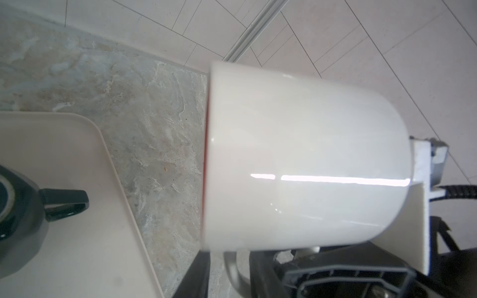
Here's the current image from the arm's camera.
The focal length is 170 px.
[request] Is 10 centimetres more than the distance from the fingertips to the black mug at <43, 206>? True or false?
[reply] False
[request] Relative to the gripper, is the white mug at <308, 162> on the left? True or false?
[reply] False
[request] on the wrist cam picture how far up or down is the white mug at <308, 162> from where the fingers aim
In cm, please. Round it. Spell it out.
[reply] Six centimetres up
